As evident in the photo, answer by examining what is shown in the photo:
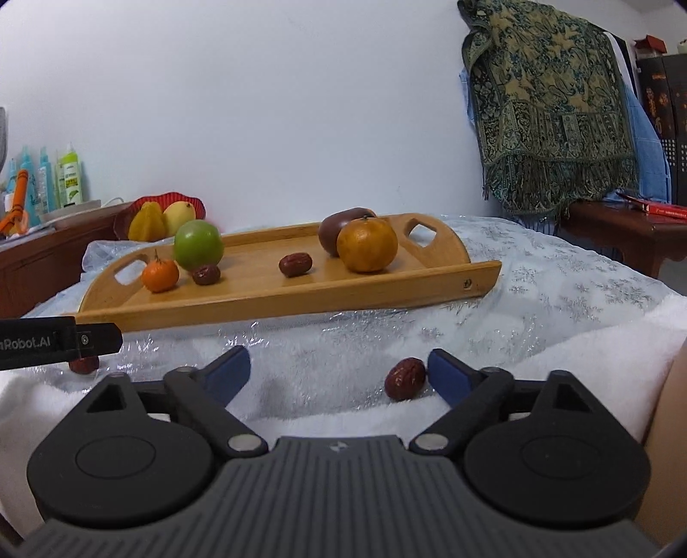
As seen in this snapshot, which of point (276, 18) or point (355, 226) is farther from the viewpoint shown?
point (276, 18)

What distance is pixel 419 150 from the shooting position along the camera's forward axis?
0.756 metres

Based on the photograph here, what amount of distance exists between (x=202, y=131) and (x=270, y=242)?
492 mm

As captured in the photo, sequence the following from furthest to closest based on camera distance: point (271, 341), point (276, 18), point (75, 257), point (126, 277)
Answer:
point (276, 18)
point (75, 257)
point (126, 277)
point (271, 341)

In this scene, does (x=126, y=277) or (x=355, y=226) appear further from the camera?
(x=126, y=277)

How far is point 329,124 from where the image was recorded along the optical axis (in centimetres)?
72.9

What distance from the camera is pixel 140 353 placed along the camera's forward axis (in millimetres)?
199

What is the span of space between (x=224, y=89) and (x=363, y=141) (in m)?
0.387

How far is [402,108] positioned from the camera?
72.2 cm

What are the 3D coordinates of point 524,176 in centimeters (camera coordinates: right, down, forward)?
(41.9, -22.4, 62.1)

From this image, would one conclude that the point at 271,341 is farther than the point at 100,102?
No

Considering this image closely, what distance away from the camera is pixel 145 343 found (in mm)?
209

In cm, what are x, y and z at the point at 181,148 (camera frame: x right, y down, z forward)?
(-41.7, -33.0, 71.9)

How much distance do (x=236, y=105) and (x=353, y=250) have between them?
648 mm

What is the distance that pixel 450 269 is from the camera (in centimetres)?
22.6

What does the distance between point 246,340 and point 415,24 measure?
34.46 inches

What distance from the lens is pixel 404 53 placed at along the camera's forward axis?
674 mm

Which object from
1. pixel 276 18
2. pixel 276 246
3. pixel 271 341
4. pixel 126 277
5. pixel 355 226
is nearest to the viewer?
pixel 271 341

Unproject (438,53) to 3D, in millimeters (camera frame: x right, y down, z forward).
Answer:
(259, -585, 674)

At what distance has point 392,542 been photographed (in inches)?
1.28

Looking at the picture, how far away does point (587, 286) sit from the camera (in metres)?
0.235

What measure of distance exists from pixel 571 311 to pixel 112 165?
103.7 cm

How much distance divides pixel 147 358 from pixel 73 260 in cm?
47.1
